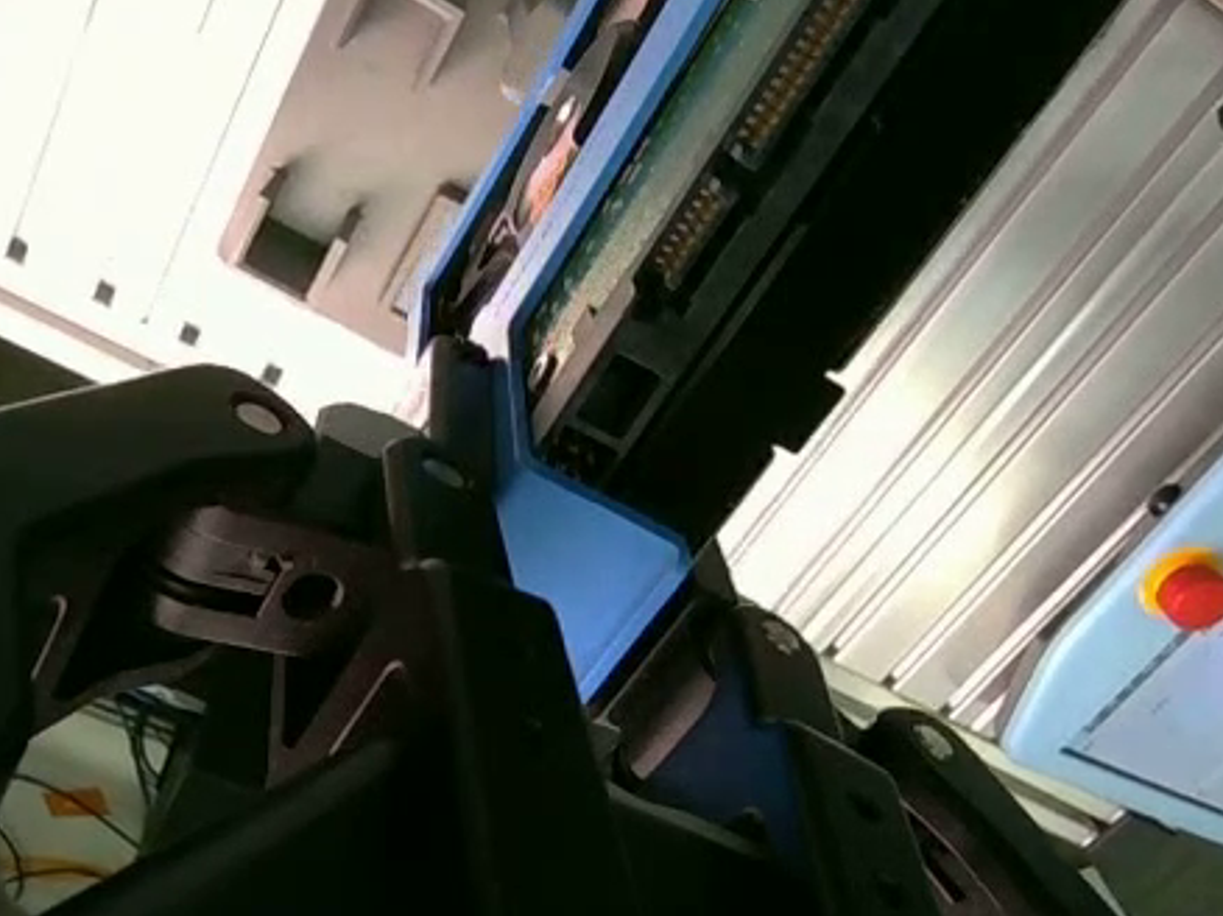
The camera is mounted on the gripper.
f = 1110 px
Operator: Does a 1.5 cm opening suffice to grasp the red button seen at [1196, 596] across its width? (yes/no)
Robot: no
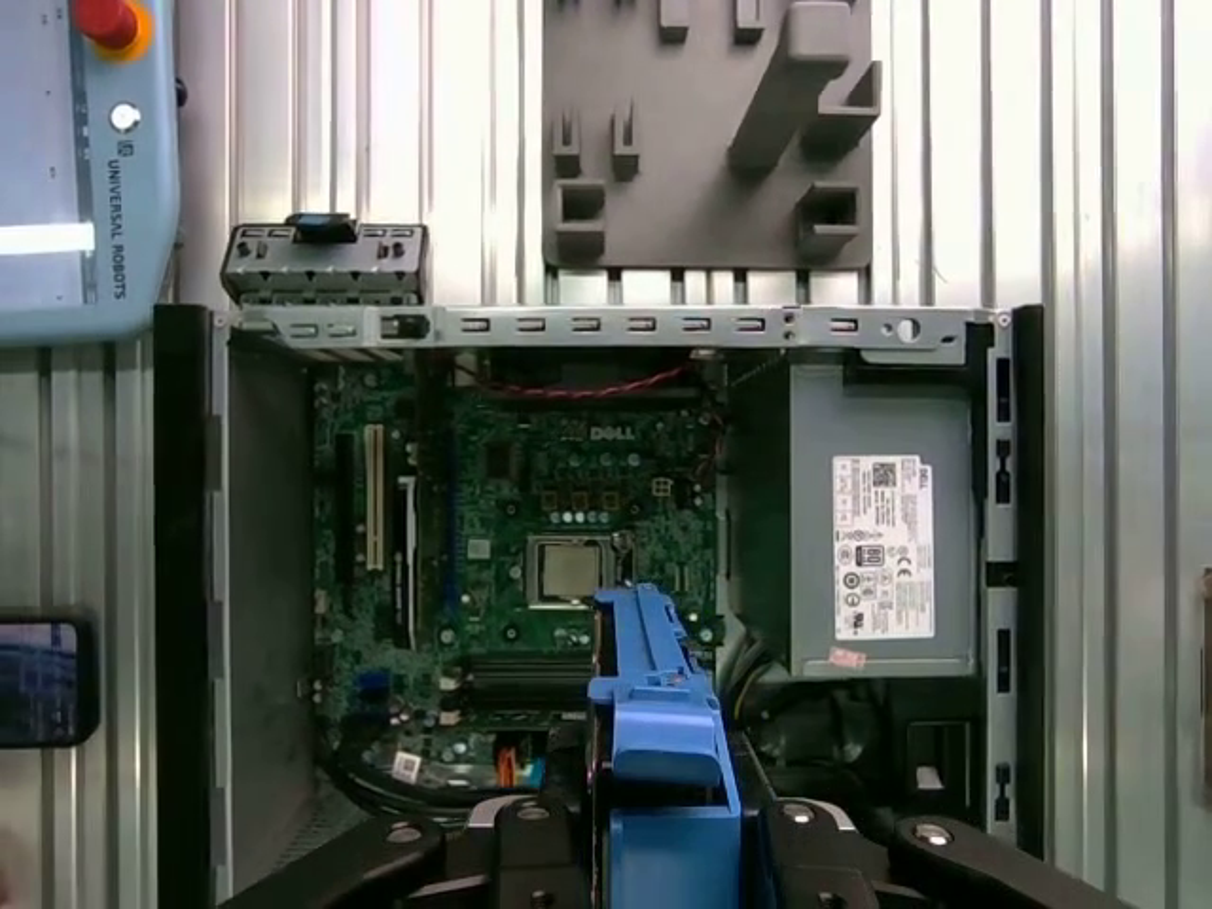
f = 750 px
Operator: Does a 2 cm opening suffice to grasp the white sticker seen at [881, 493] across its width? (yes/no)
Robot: no
